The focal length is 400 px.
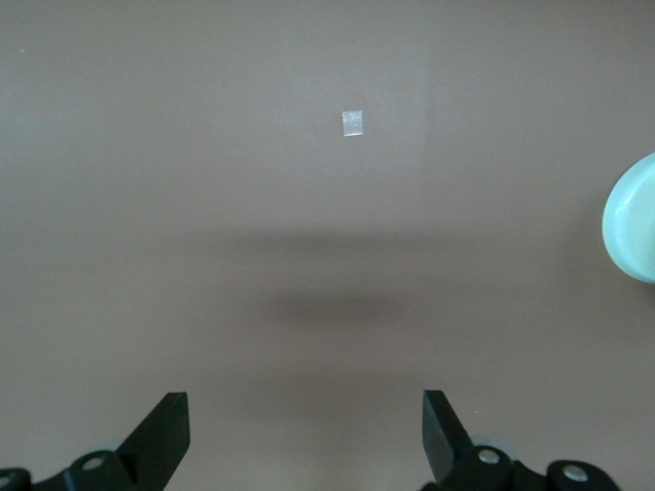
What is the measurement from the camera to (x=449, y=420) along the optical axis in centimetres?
12.4

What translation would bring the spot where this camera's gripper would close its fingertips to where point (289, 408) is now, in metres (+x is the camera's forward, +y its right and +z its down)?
(0.427, -0.052, 0.175)

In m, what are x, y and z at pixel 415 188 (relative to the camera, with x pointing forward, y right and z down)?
(0.515, 0.109, -0.079)

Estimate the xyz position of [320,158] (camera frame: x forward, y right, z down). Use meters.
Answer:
(0.511, -0.013, -0.118)

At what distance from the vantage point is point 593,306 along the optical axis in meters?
0.538

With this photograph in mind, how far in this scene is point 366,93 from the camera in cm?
49.2

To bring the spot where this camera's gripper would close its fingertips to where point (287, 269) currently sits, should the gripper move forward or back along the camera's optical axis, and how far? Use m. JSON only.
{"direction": "forward", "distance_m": 0.381}

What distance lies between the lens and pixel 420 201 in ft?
1.698

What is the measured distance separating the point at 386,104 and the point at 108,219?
40.1cm

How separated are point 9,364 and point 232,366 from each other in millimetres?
342

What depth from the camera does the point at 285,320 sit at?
56.1 cm

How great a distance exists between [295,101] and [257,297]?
266 mm

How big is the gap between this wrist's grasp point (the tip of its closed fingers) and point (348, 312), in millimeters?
393

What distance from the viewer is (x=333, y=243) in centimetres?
53.5

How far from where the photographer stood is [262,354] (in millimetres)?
574

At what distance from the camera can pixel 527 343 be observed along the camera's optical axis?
0.553m

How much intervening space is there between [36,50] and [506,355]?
2.432ft

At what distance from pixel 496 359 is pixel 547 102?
1.139 feet

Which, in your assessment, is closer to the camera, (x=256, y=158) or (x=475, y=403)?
(x=256, y=158)

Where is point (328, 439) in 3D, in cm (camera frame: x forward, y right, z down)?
(60.0, -0.4, 28.8)

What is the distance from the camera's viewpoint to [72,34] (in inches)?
19.36

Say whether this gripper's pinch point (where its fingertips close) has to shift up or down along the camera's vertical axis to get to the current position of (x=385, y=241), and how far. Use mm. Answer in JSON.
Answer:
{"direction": "up", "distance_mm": 73}

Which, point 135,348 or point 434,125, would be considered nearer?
point 434,125

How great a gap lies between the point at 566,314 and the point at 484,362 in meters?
0.129

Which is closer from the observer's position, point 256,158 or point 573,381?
point 256,158
